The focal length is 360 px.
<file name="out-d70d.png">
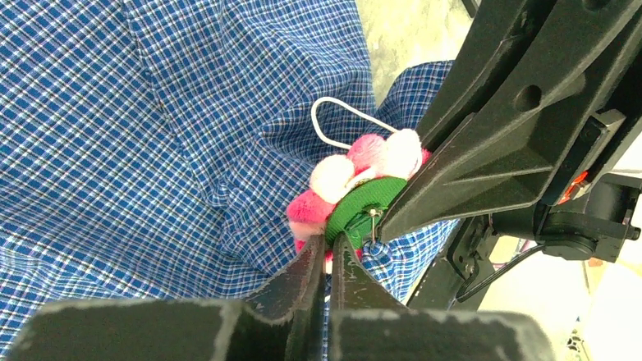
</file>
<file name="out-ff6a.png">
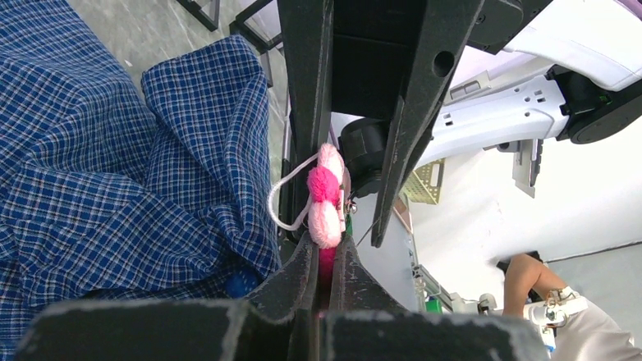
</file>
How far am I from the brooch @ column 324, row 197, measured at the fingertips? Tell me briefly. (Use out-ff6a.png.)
0.028 m in a straight line.
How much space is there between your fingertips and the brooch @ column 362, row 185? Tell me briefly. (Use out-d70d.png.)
Estimated at 0.033 m.
